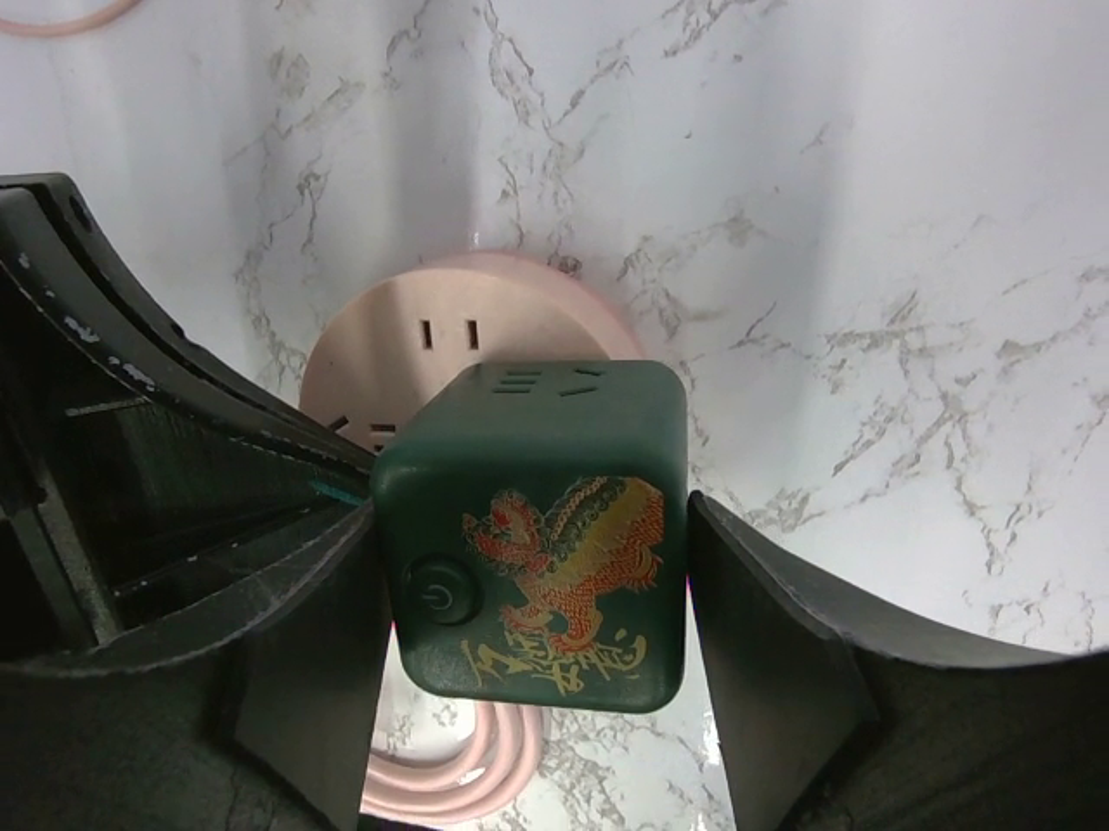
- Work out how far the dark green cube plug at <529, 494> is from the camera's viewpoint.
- 11.5 cm
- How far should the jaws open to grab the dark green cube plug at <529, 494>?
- 5.6 cm
